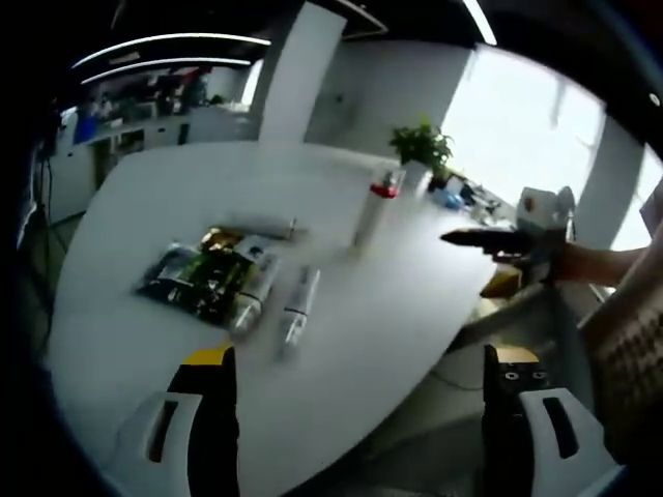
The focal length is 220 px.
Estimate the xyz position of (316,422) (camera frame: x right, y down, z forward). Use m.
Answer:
(-0.033, 0.154, 0.156)

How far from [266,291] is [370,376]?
0.151 metres

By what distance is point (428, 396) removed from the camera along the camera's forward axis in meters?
0.205

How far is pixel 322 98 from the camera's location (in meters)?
2.655

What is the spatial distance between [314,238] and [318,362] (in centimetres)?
23.6

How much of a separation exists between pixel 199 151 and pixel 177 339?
2.698 feet

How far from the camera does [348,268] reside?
0.356 meters

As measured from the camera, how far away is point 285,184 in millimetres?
565

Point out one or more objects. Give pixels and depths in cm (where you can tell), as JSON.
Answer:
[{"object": "white table", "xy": [155, 207]}, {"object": "tall white bottle", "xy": [373, 212], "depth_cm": 34.3}, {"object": "potted plant", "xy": [420, 145], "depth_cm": 94.4}]

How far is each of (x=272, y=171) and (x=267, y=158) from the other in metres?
0.152

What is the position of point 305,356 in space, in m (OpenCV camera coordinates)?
(-0.050, 0.108, 0.212)

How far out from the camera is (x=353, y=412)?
0.573ft

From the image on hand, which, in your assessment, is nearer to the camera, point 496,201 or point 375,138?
point 496,201

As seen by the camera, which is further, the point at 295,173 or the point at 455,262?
the point at 295,173

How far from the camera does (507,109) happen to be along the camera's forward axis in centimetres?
144.6

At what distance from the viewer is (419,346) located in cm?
26.6

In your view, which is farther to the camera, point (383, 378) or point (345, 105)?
point (345, 105)

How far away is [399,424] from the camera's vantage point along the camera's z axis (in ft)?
0.565
